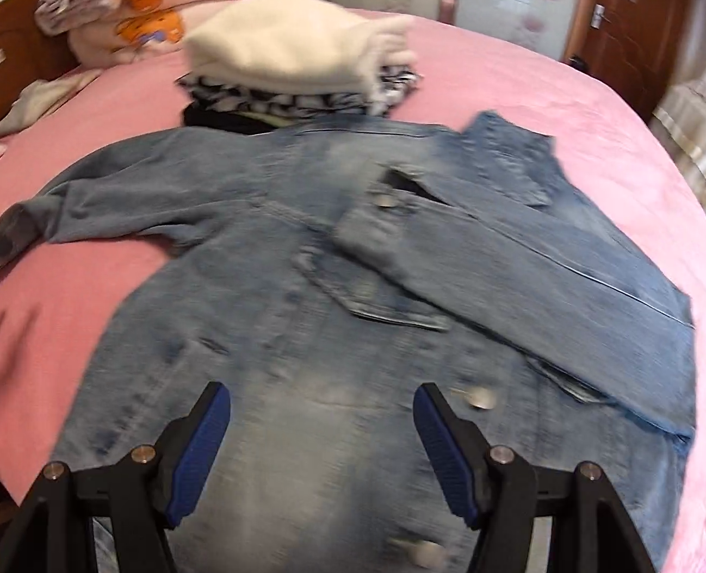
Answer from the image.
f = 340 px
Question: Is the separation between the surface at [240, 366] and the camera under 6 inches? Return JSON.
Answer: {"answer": false}

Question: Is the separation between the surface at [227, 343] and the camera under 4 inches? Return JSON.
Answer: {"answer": false}

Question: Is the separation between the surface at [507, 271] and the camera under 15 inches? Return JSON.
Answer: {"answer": true}

